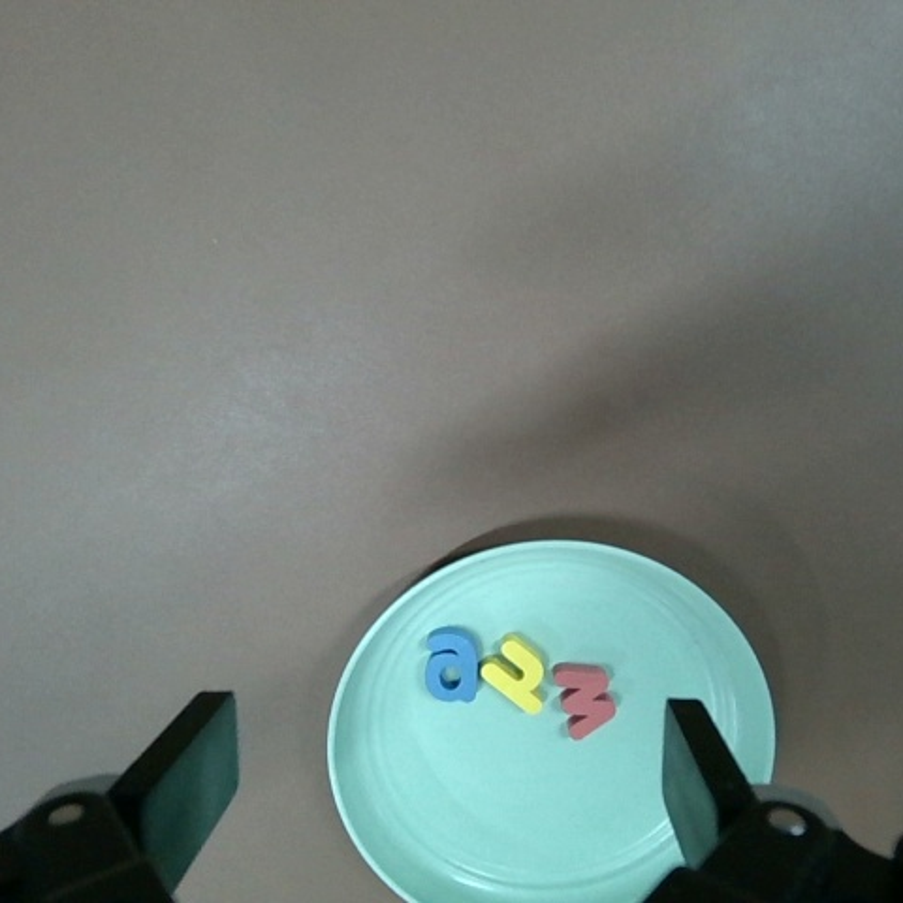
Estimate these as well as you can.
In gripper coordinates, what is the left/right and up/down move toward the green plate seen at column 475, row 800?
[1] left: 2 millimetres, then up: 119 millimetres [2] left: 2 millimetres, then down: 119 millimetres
2

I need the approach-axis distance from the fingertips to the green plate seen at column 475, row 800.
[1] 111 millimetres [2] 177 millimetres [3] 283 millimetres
2

